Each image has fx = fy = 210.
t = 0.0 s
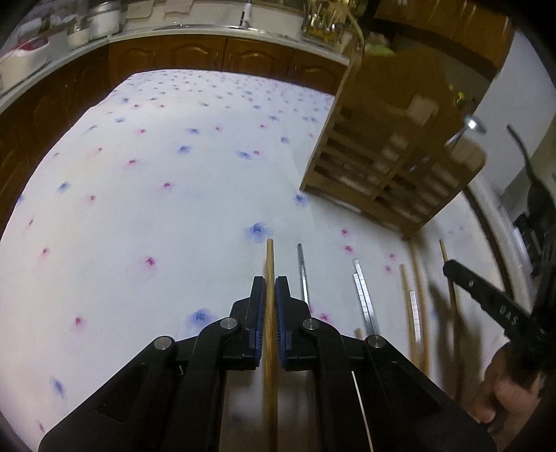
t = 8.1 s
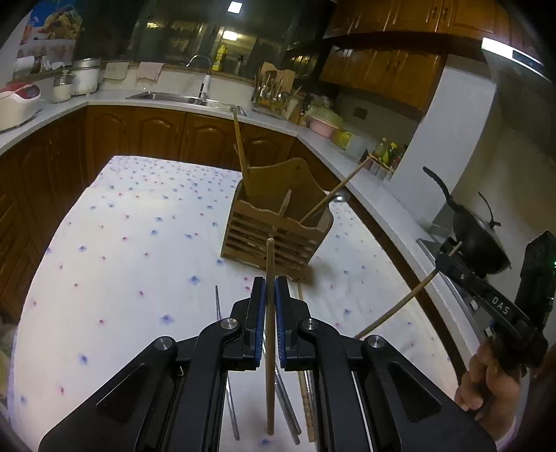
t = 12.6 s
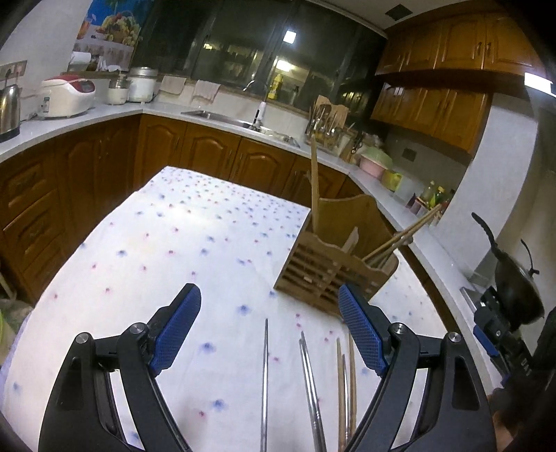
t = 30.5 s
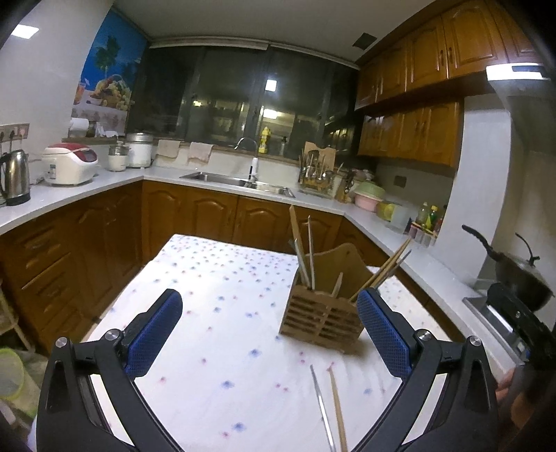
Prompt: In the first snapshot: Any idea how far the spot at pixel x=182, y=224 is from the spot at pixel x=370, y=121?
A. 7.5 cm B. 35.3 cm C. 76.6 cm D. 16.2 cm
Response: D.

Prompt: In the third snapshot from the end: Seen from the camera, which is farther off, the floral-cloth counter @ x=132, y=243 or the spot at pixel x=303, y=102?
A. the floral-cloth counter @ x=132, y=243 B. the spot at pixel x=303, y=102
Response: B.

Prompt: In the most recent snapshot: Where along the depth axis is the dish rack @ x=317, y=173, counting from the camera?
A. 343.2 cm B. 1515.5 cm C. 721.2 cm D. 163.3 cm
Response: D.

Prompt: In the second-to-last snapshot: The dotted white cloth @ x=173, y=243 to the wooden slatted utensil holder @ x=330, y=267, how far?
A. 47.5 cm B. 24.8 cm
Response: B.

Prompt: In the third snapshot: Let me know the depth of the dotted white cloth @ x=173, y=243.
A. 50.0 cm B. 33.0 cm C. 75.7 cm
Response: B.

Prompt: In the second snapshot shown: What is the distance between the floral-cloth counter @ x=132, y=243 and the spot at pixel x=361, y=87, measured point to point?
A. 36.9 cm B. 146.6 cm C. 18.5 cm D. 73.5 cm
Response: B.

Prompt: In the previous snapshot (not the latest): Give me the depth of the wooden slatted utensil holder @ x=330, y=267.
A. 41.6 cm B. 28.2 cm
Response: B.

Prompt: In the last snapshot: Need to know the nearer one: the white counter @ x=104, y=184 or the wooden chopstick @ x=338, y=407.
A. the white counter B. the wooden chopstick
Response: B.

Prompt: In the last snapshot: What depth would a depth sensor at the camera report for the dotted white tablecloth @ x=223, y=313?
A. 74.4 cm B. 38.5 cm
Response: B.

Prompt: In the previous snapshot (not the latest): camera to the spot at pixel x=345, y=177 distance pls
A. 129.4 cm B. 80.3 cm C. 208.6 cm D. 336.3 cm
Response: A.

